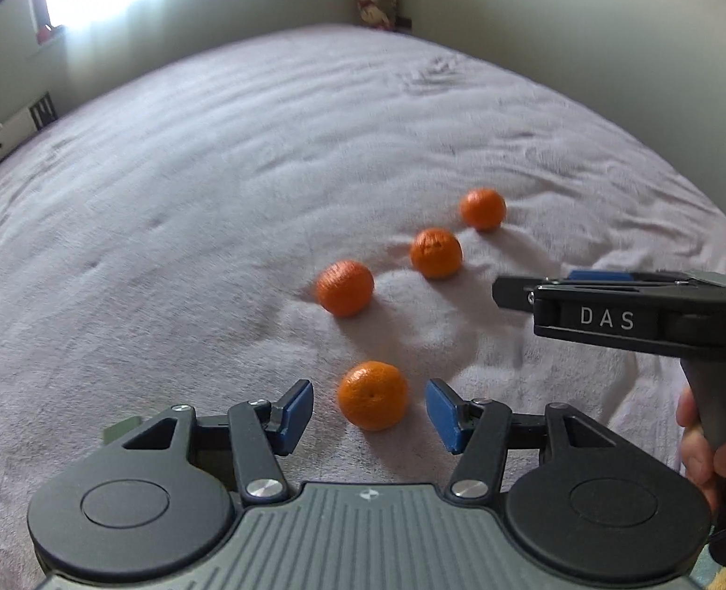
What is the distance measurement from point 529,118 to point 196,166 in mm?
587

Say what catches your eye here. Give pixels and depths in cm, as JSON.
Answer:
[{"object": "lilac blanket", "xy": [179, 224], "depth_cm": 37.3}]

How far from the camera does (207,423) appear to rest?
9.6cm

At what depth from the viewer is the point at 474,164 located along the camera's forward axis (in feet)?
1.39

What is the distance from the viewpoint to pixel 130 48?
4.101ft

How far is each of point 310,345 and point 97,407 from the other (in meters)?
0.21

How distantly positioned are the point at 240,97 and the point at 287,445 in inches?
29.20

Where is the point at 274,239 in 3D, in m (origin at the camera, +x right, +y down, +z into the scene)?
(-0.090, -0.057, 0.346)

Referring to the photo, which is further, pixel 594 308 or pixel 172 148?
pixel 172 148

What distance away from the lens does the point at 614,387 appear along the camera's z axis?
0.773 ft

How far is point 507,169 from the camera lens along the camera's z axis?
1.367 feet

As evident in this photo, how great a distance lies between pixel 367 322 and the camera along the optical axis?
0.28 metres

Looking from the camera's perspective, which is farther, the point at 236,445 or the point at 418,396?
the point at 418,396

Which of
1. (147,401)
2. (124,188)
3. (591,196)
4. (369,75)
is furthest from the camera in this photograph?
(369,75)

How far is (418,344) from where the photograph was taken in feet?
0.89

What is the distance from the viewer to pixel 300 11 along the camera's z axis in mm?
1646

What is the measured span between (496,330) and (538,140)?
1.307ft

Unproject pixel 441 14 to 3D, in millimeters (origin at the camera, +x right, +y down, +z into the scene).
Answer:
(471, -1720, 1583)
